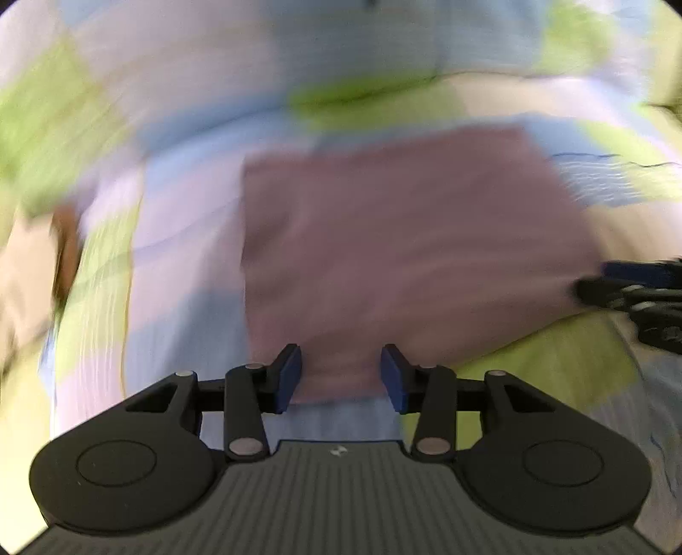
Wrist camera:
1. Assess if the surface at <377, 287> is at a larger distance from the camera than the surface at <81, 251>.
no
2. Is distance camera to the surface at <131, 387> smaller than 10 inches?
yes
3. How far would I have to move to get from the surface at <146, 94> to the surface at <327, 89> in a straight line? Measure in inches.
around 6.7 inches
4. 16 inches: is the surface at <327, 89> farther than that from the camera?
no
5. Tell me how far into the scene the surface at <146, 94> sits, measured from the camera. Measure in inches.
around 8.2 inches
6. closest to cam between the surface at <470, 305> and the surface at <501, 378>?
the surface at <501, 378>
